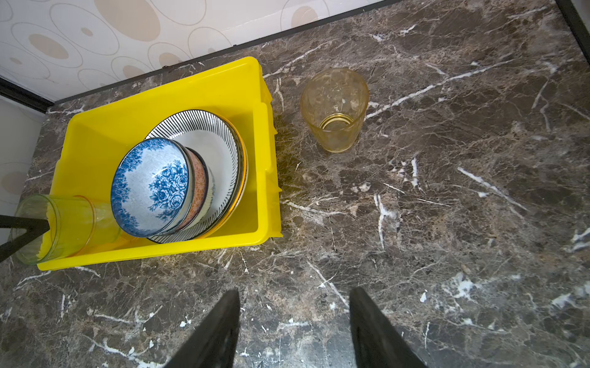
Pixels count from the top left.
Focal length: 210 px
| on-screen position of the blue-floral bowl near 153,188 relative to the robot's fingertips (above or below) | above |
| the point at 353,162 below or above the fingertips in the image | above |
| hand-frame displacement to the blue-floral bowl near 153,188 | 7.9 inches left / 2.2 inches down / 8.0 inches forward |
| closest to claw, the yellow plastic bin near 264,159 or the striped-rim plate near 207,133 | the yellow plastic bin |
